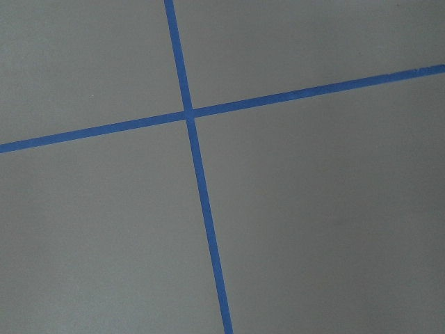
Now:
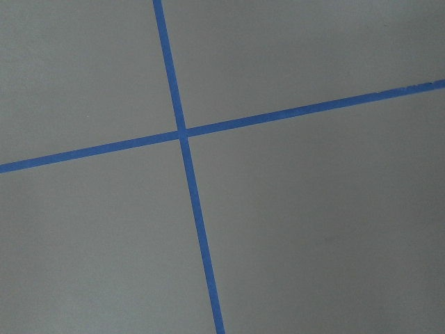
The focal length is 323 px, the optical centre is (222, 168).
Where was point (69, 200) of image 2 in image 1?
[73, 180]
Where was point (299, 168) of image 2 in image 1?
[307, 150]
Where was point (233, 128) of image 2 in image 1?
[241, 109]
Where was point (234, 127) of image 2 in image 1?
[242, 108]
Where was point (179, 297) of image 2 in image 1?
[184, 280]
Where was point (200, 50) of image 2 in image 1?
[208, 28]
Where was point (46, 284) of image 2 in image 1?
[50, 265]
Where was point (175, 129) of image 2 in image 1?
[181, 109]
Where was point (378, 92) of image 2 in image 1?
[390, 73]
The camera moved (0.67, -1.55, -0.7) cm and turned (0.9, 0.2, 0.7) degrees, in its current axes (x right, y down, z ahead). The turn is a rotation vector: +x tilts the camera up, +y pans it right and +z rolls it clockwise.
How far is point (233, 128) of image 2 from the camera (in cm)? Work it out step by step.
Match in image 1: (241, 109)
Lens distortion: small
Corrected for the turn = (241, 109) rotated by (-0.9, -0.2, -0.7) degrees = (239, 114)
Shift in y = 114 - 128 = -14 px
Pixels from centre = 114 - 168 = -54 px
Depth = (focal length · move down - pixels from centre · move ahead) / shift = (323 · (-1.55) - (-54) · (-0.7)) / (-14) = (-500.65 - 37.8) / (-14) = -538.45 / (-14) = 38.5 cm
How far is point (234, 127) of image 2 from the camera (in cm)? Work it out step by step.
Match in image 1: (242, 108)
Lens distortion: small
Corrected for the turn = (242, 108) rotated by (-0.9, -0.2, -0.7) degrees = (240, 113)
Shift in y = 113 - 127 = -14 px
Pixels from centre = 113 - 168 = -55 px
Depth = (focal length · move down - pixels from centre · move ahead) / shift = (323 · (-1.55) - (-55) · (-0.7)) / (-14) = (-500.65 - 38.5) / (-14) = -539.15 / (-14) = 38.5 cm
